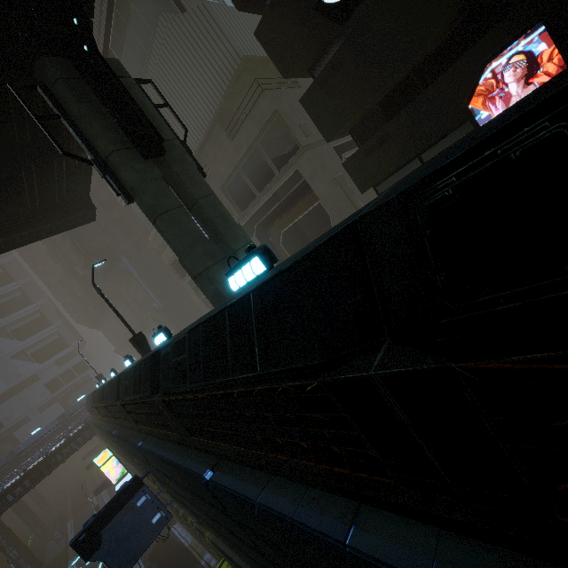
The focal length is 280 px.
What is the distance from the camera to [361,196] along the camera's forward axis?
62.6ft

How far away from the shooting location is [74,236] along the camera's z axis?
3862 cm

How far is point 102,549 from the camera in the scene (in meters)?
9.66

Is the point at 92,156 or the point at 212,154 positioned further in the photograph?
the point at 212,154

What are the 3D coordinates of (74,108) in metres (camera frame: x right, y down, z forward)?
(-5.03, -4.20, 6.80)

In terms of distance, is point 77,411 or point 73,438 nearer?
point 73,438

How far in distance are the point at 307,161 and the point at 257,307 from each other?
1621 centimetres

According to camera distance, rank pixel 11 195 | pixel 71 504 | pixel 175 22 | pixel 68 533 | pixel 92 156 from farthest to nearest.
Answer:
pixel 71 504, pixel 68 533, pixel 175 22, pixel 11 195, pixel 92 156

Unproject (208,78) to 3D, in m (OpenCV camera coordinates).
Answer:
(-4.92, -13.33, 18.42)

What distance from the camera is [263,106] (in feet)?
56.0

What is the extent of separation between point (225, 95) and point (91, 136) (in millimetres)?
13463

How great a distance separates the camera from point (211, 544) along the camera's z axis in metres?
12.4

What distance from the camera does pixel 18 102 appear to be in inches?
364

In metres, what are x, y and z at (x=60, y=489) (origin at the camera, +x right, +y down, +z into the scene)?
(-52.07, 47.93, 66.25)

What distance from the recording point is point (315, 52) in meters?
11.1

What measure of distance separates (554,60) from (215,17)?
16909 millimetres

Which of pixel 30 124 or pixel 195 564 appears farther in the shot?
pixel 195 564

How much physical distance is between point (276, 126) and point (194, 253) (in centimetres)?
1371

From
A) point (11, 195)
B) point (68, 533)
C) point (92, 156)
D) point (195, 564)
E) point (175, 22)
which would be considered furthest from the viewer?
point (68, 533)

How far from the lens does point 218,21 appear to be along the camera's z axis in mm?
16156

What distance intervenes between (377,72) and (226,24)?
12.4 m

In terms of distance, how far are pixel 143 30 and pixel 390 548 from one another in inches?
1141

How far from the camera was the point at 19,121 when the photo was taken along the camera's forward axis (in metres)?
9.80
